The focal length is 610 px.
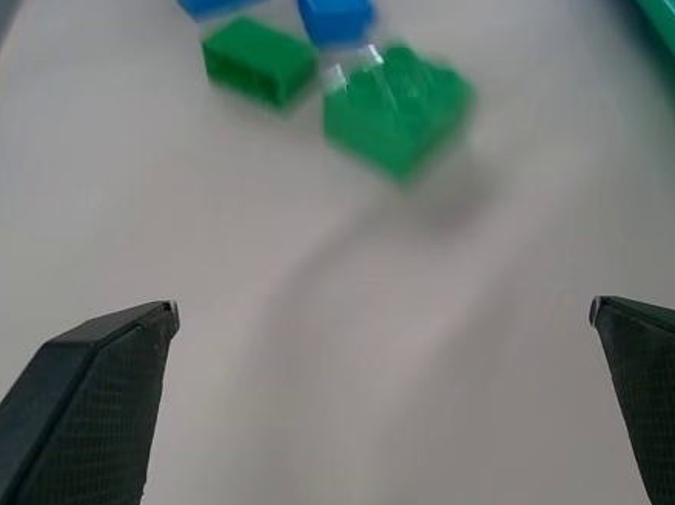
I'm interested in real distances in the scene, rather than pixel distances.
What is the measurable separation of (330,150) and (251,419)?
0.09 m

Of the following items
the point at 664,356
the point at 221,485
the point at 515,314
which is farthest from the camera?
the point at 515,314

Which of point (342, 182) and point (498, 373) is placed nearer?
point (498, 373)

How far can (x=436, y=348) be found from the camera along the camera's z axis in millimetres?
140

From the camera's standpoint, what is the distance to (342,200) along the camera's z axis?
0.17 metres

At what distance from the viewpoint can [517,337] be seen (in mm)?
141

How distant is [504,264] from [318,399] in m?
0.06

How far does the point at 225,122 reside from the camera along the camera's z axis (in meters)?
0.19

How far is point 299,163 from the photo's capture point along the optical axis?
0.18 meters

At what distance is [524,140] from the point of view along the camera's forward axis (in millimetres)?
183

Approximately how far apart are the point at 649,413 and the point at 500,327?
0.200ft

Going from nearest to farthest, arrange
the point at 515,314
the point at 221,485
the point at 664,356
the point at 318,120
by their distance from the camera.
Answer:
the point at 664,356, the point at 221,485, the point at 515,314, the point at 318,120

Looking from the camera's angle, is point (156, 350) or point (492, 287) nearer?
point (156, 350)

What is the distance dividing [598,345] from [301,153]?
9.7cm

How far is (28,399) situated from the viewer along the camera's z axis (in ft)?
0.22

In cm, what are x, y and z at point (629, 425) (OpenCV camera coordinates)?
(4.4, 2.6, 8.9)

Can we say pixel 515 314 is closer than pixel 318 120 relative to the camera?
Yes

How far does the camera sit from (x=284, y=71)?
0.19m

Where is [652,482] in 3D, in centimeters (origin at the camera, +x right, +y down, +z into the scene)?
(4.3, 3.2, 8.1)

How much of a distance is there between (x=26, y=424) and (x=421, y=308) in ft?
0.33

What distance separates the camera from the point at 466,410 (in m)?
0.13

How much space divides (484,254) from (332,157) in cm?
5.3

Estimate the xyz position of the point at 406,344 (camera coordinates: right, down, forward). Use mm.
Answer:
(16, 21, 141)
